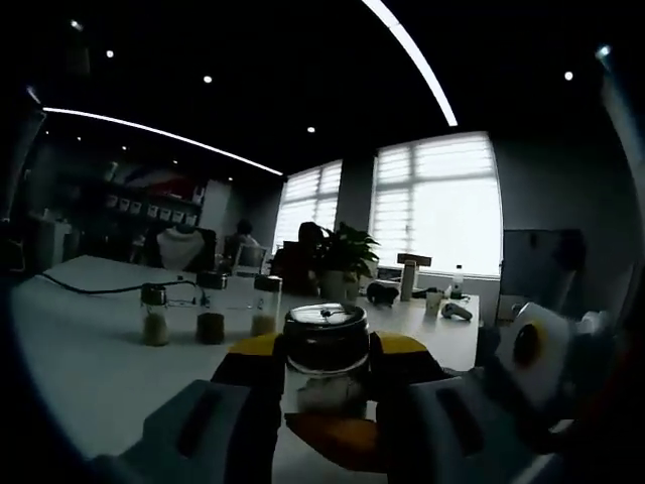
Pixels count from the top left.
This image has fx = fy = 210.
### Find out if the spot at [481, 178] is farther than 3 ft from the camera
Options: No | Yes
Yes

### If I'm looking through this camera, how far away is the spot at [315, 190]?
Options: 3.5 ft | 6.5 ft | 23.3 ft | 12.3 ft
12.3 ft

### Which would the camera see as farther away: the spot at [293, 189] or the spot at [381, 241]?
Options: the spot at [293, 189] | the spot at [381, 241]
the spot at [293, 189]

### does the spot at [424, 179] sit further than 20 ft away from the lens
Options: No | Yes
No

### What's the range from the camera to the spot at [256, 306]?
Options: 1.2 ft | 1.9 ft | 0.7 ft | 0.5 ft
1.2 ft

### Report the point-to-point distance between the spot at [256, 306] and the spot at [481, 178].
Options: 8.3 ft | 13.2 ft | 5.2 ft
8.3 ft

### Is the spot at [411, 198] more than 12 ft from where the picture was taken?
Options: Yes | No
No

